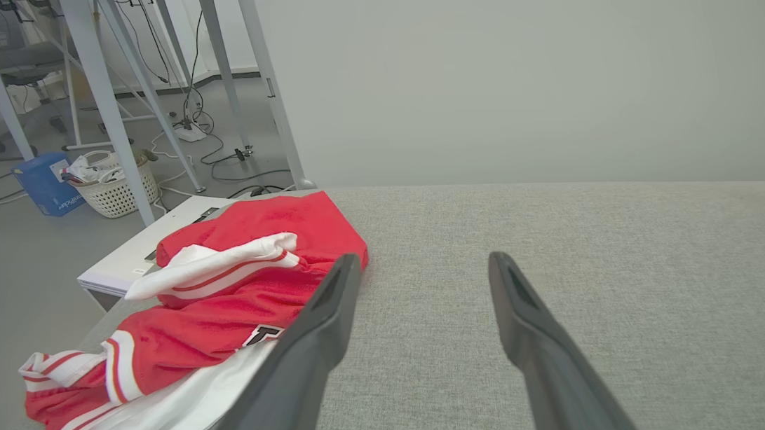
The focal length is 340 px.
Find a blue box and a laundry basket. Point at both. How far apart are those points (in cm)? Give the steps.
Blue box: at (53, 193), depth ≈ 118.9 cm
Laundry basket: at (109, 198), depth ≈ 112.6 cm
Gap in the image plane ≈ 28.3 cm
Depth gap = 118.9 - 112.6 = 6.3 cm
Straight-line distance = √(gap in the image plane² + depth gap²) = √(28.3² + 6.3²) = 29.0 cm
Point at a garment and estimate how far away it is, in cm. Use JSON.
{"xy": [246, 261], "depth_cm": 25.8}
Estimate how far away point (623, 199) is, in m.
0.396
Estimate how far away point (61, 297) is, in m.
0.889
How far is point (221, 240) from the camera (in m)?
0.317
